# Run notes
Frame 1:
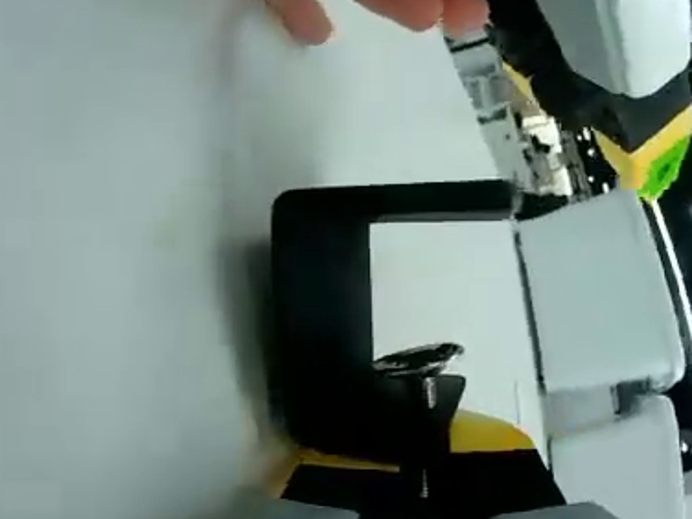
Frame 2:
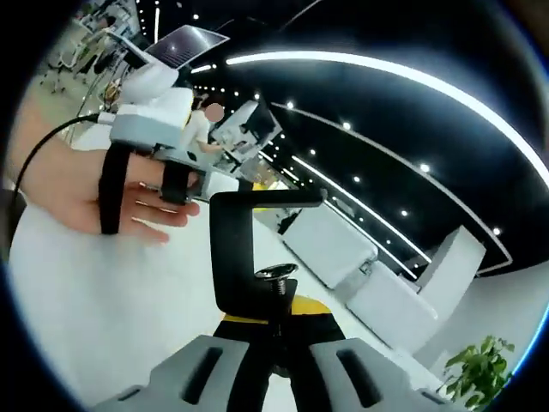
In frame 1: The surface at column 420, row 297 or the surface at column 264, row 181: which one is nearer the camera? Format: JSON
{"answer": "surface at column 264, row 181"}
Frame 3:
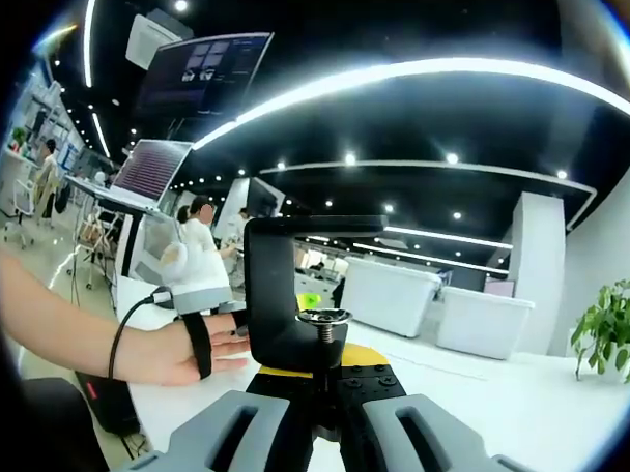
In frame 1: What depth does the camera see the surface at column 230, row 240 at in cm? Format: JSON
{"answer_cm": 9.3}
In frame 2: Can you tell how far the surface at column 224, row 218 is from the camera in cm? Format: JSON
{"answer_cm": 8.2}
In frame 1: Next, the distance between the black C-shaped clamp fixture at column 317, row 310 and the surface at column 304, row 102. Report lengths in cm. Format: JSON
{"answer_cm": 8.1}
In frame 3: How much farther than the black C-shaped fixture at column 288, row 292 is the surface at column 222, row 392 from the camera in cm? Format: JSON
{"answer_cm": 9.1}
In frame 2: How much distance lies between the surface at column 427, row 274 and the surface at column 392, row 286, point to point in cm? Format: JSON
{"answer_cm": 268.0}
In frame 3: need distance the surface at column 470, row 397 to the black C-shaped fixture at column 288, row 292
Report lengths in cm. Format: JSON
{"answer_cm": 44.3}
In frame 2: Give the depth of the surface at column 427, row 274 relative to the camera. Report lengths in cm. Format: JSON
{"answer_cm": 215.6}
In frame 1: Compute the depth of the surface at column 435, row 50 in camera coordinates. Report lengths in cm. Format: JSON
{"answer_cm": 39.7}
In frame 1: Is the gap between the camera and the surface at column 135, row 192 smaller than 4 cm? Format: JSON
{"answer": false}
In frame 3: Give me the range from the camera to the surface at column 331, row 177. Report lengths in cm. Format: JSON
{"answer_cm": 436.9}
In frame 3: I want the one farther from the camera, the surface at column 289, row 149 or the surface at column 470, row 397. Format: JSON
{"answer": "surface at column 289, row 149"}
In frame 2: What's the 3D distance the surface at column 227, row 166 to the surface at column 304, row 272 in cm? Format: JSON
{"answer_cm": 177.6}
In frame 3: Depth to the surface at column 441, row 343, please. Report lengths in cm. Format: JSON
{"answer_cm": 66.5}
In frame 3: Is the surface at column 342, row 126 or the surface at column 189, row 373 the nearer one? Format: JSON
{"answer": "surface at column 189, row 373"}
